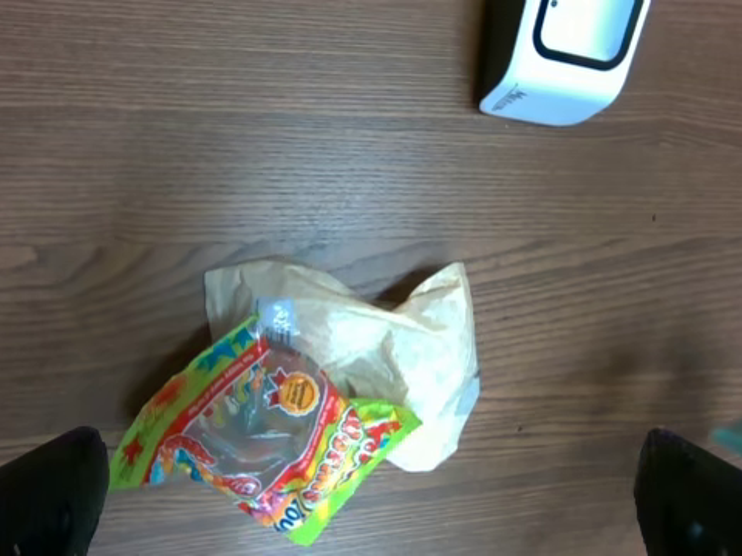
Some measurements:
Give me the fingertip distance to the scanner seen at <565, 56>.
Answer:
32.7 cm
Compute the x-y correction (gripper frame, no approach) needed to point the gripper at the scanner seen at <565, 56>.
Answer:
13.3 cm right; 6.0 cm up
